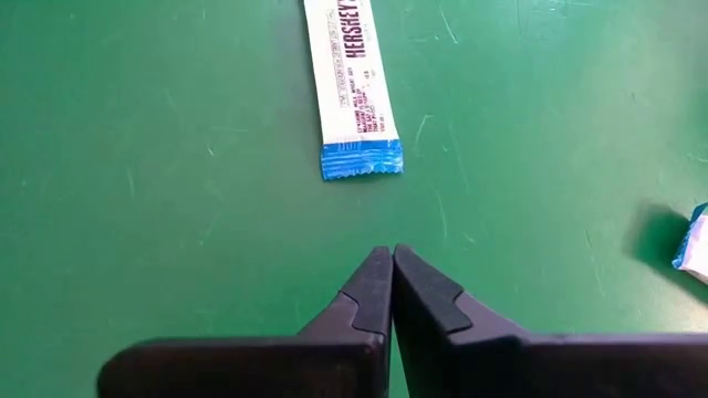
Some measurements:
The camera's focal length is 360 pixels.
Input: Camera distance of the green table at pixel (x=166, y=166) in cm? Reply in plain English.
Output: 13.3 centimeters from the camera.
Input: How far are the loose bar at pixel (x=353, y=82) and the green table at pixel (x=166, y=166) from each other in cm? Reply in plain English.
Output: Around 7.9 centimeters.
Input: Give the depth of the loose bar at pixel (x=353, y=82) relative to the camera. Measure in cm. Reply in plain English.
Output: 14.5 centimeters, roughly.
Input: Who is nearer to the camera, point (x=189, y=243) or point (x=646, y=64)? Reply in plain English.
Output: It looks like point (x=189, y=243) is nearer.
